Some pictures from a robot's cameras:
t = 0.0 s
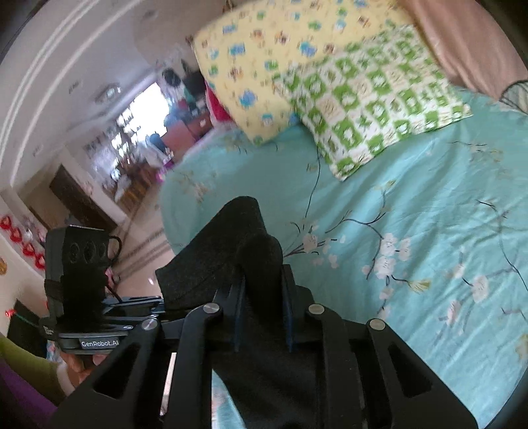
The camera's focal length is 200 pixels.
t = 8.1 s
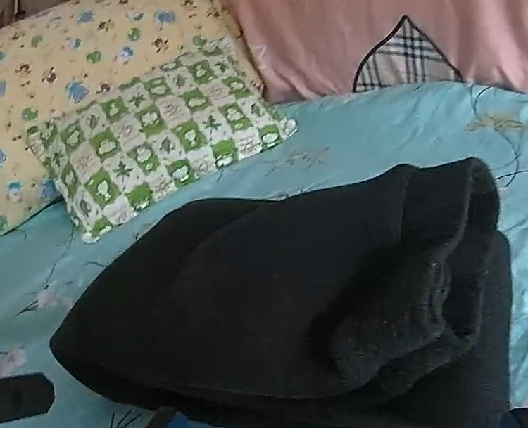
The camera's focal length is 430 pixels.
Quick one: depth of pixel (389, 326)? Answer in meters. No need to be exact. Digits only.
0.14
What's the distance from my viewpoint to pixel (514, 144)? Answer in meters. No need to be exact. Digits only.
0.39
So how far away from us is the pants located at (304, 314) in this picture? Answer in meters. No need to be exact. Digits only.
0.16
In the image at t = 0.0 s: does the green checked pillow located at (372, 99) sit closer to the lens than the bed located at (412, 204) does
No
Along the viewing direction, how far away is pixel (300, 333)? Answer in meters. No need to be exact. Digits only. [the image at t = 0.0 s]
0.07
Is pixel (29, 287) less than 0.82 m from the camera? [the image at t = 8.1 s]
Yes
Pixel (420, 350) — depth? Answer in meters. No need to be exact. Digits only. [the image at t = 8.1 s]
0.14
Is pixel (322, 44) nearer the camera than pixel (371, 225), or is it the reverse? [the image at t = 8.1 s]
pixel (371, 225)
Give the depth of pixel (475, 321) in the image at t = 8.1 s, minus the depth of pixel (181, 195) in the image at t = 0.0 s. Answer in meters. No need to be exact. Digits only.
-0.30
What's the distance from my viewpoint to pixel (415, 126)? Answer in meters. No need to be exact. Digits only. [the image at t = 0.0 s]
0.25
